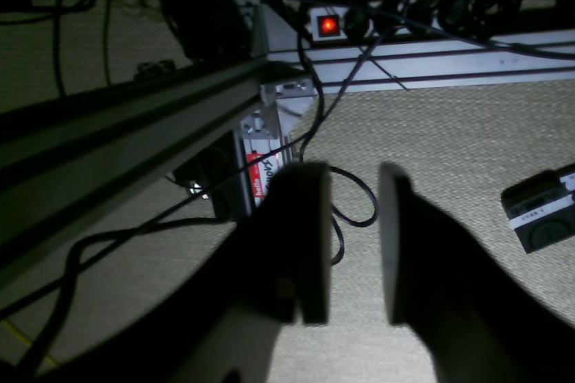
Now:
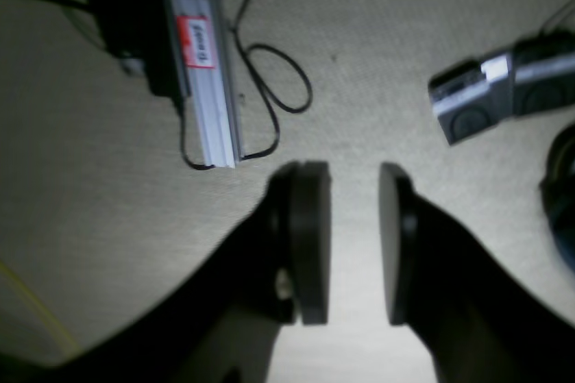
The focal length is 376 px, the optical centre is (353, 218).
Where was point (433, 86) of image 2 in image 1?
[507, 198]
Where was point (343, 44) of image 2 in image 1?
[411, 163]
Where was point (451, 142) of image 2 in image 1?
[528, 250]
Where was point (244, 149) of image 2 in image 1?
hidden
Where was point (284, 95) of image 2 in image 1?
[349, 210]
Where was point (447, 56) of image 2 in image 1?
[523, 170]
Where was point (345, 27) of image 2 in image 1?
[414, 148]
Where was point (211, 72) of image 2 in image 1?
hidden
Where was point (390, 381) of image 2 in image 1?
out of view
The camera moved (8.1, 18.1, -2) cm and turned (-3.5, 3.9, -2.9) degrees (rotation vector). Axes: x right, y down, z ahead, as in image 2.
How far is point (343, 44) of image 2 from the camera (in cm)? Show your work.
Same point in image 1: (411, 163)
Lens distortion: small
With the camera's turn undone = (411, 163) rotated by (3.5, -3.9, 2.9) degrees = (389, 142)
Parallax in y = 142 - 44 = 98 px
Pixels from centre = 142 - 218 = -76 px
Depth = (focal length × move down - pixels from centre × move ahead) / parallax = (376 × 18.1 - (-76) × (-2)) / 98 = (6805.6 - 152) / 98 = 6653.6 / 98 = 67.9 cm
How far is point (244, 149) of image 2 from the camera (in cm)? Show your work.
Same point in image 1: hidden, so can't triangulate
Depth by eye ≈ 80.6 cm
